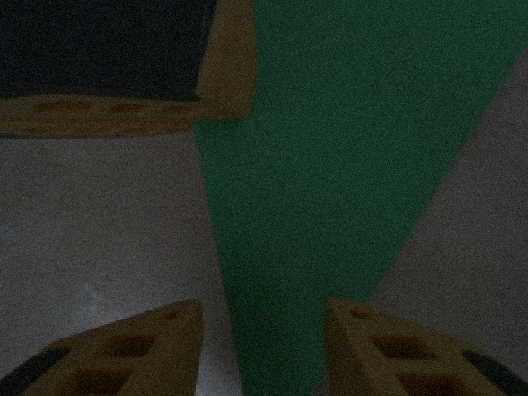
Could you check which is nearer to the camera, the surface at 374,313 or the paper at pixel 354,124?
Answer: surface at 374,313
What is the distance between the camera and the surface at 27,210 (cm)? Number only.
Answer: 14.0
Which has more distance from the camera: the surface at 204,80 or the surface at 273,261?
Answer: surface at 273,261
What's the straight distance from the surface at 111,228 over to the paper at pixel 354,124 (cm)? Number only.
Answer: 10.9
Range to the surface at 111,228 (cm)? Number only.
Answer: 13.5
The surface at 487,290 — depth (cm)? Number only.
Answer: 11.7
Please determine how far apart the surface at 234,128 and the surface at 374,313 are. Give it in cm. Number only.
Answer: 8.9
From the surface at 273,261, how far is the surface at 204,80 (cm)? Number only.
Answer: 8.1
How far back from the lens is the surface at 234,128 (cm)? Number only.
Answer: 13.5
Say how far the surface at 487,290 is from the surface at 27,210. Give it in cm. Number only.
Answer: 18.8
